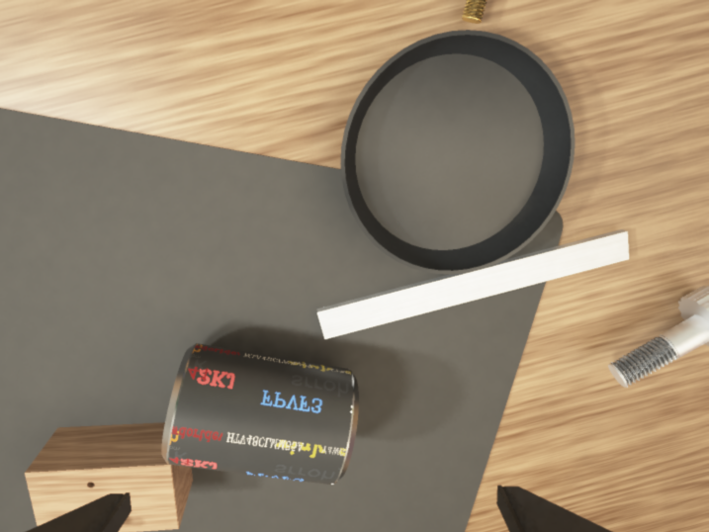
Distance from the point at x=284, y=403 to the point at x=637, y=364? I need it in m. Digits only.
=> 0.249
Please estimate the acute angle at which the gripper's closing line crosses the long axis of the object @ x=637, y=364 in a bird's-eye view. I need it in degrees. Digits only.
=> 31
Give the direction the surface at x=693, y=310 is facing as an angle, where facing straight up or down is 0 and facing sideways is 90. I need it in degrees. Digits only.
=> 89
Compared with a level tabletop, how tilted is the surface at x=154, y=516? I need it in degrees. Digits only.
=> 0
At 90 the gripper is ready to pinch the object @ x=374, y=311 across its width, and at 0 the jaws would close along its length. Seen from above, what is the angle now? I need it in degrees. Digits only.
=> 13
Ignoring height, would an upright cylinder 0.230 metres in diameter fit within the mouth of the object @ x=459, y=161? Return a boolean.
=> False
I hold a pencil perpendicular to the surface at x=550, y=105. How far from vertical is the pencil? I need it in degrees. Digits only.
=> 63
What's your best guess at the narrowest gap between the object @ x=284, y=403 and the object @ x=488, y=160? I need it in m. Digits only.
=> 0.079
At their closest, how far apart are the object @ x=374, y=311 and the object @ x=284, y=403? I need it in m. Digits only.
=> 0.017
